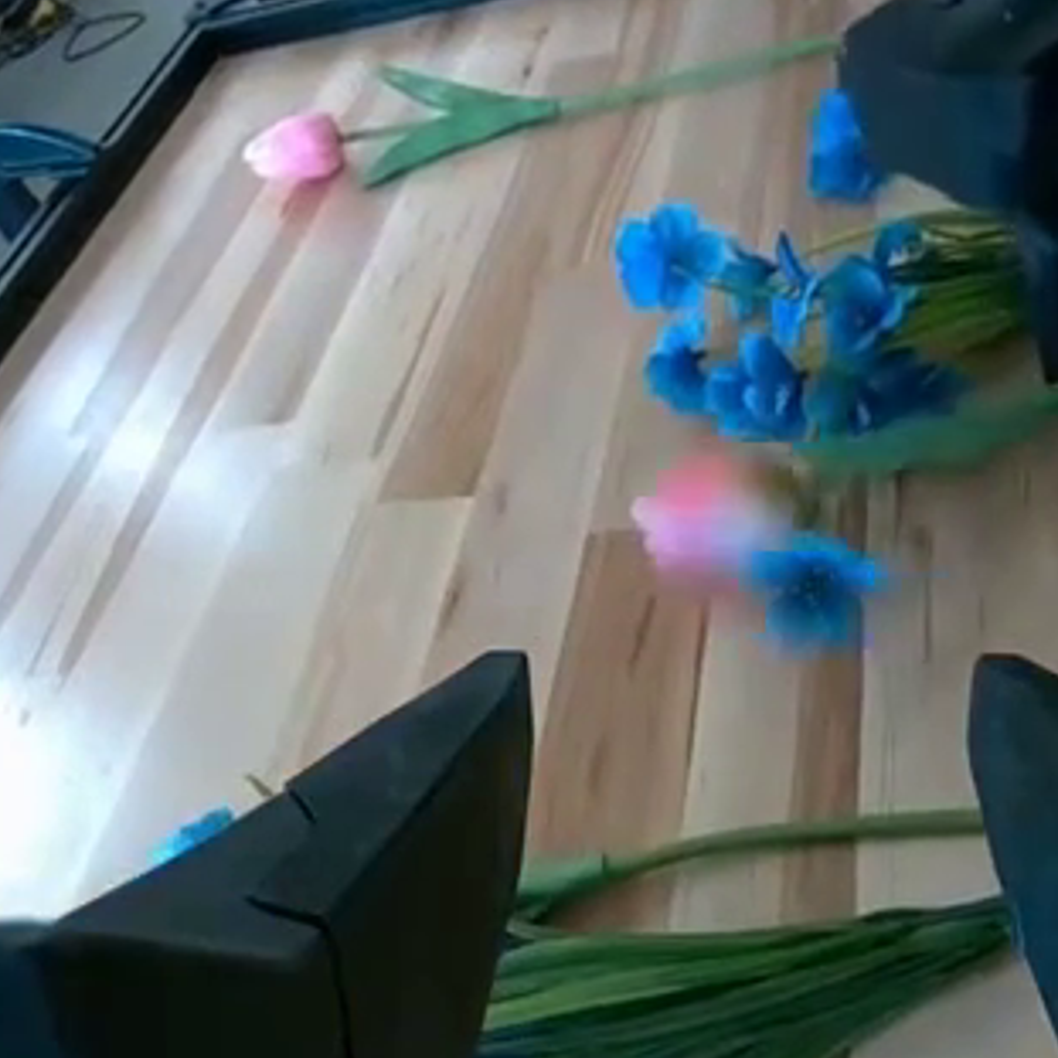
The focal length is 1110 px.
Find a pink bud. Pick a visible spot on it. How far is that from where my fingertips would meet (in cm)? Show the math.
Where the fingertips would meet: pixel (766, 713), depth ≈ 11.0 cm
Pink bud: pixel (297, 151), depth ≈ 53.6 cm
Forward = object depth − fingertip depth = 53.6 − 11.0 = 42.6 cm
Right of the fingertips ≈ -18.9 cm
Down from the fingertips ≈ -19.9 cm
Total distance = √(forward² + right² + down²) = √(42.6² + (-18.9)² + (-19.9)²) = 50.7 cm
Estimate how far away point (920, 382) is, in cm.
34.0
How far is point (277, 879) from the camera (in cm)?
6.2
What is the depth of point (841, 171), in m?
0.423
